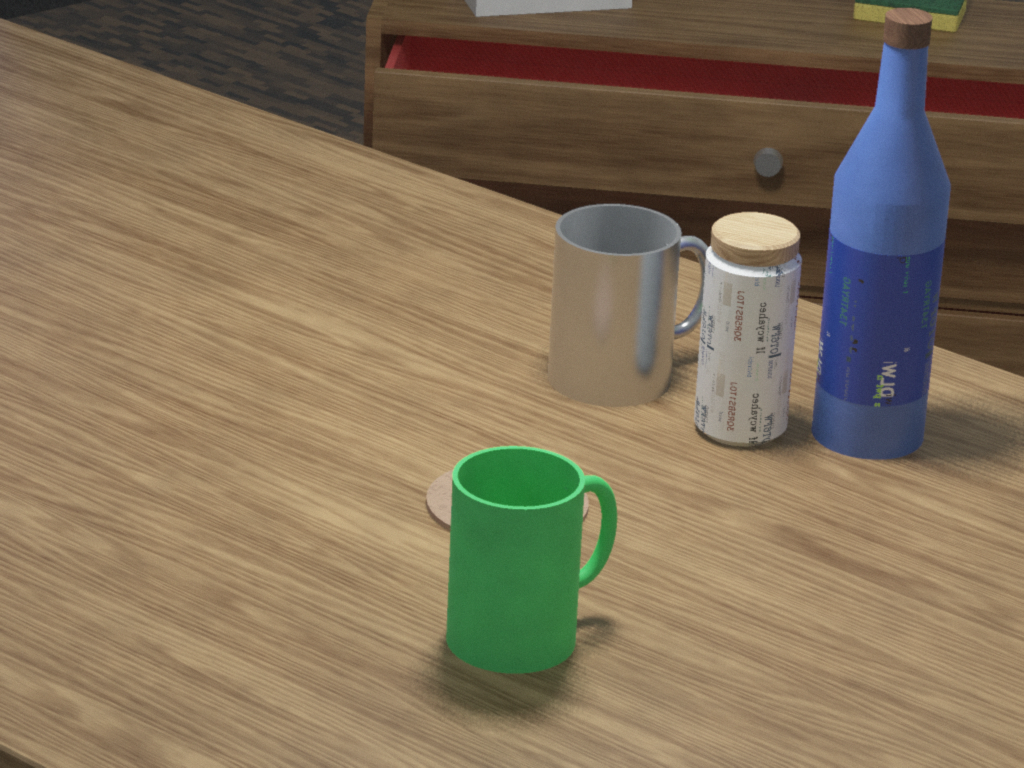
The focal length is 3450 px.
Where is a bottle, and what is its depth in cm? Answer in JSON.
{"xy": [884, 263], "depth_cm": 224.4}
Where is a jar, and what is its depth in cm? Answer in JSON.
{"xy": [748, 329], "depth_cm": 227.2}
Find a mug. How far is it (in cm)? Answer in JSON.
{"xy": [520, 557], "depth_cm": 201.1}
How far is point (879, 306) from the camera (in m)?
2.258
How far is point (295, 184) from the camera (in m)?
2.678
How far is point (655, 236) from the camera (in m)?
2.383
